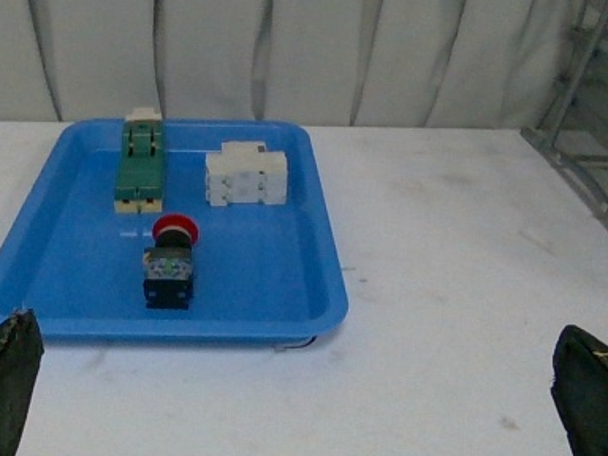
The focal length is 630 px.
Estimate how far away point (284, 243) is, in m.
0.563
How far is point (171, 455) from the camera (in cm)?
37.1
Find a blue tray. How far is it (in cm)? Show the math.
Location: (64, 274)
Edges: (12, 225), (332, 236)
Size in pixels = sqrt((332 - 12)^2 + (236 - 225)^2) = 320 px
Actual size: about 26.2 cm
Distance = focal length * actual size / size in pixels = 630 * 26.2 / 320 = 51.6 cm
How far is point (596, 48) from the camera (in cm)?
60.9
